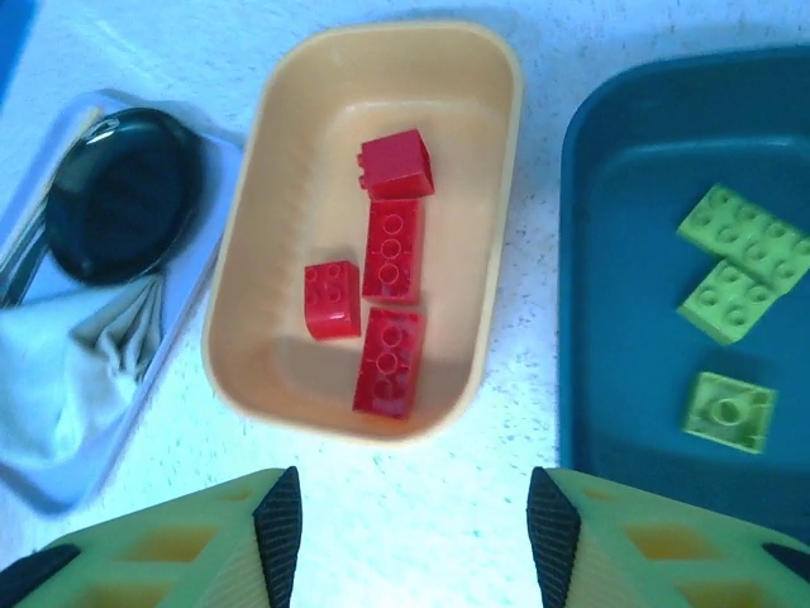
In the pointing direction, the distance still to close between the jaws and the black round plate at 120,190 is 325 mm.
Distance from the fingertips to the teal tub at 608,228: 250 mm.
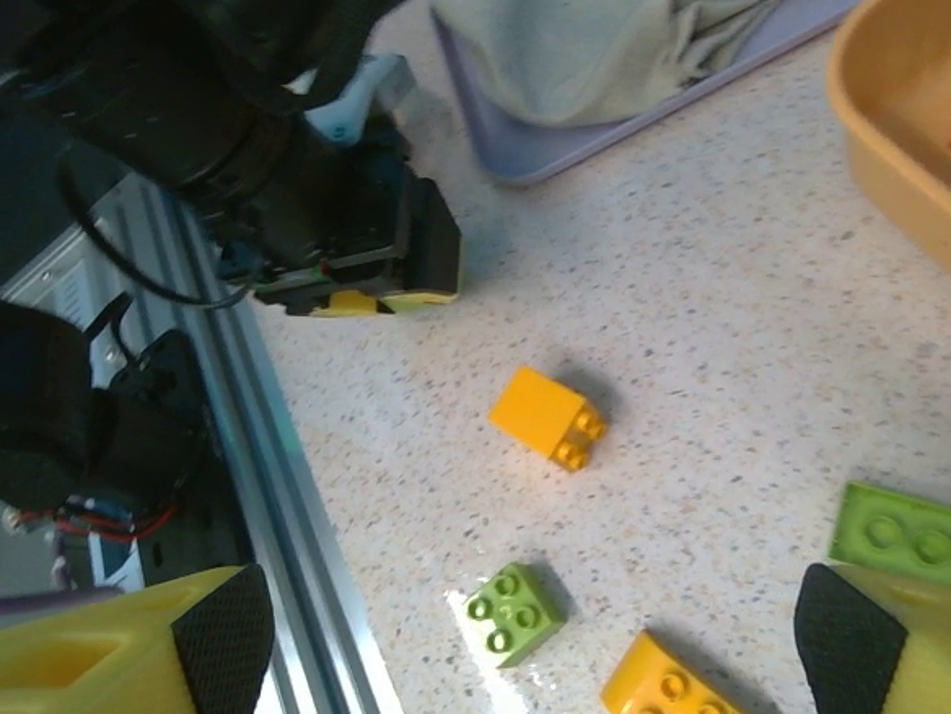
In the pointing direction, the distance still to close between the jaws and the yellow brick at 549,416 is 176 mm.
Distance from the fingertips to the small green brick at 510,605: 192 mm.
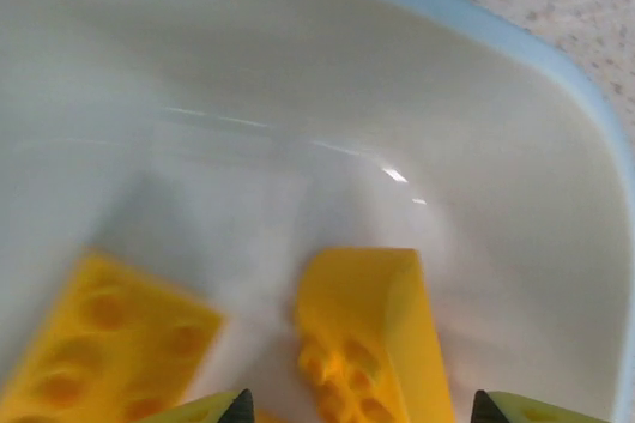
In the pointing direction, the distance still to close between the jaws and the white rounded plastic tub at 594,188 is 32 mm.
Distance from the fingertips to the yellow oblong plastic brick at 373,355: 19 mm.
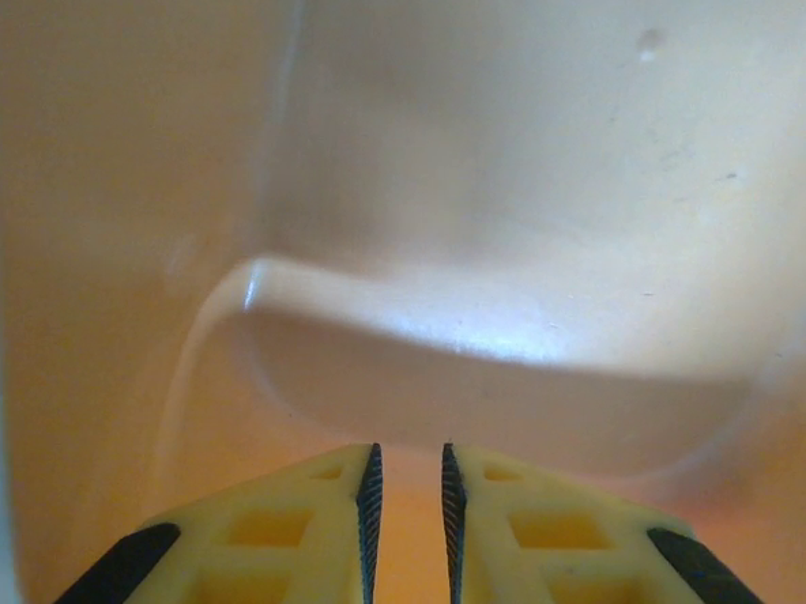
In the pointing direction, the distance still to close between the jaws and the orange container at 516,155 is 38 mm.
